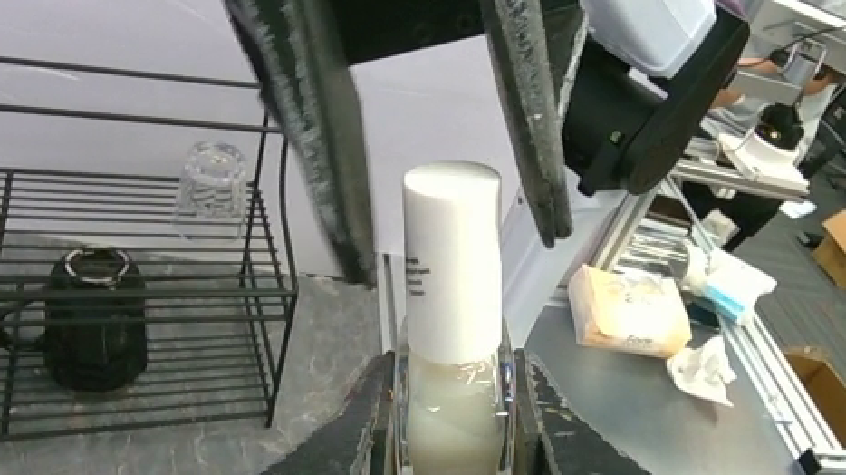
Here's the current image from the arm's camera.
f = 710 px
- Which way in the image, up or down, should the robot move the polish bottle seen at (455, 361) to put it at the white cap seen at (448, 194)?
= up
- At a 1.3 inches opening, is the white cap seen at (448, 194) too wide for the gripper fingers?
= no
